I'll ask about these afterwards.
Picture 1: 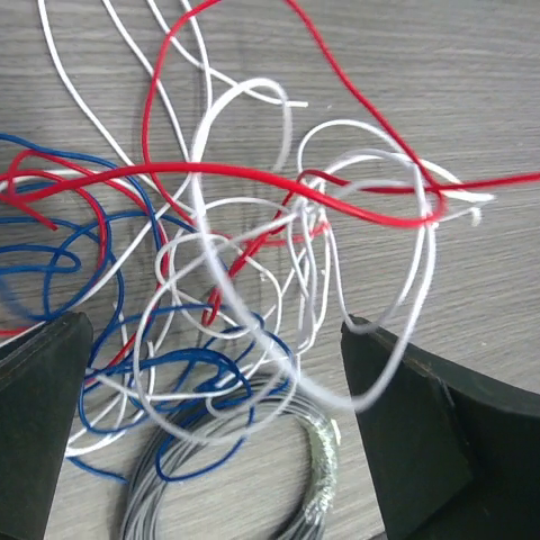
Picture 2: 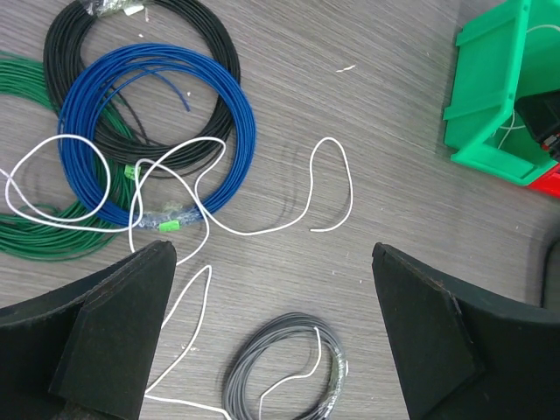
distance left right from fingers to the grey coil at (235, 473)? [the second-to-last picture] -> 0.3 inches right
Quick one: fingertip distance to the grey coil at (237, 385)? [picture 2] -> 7.6 inches
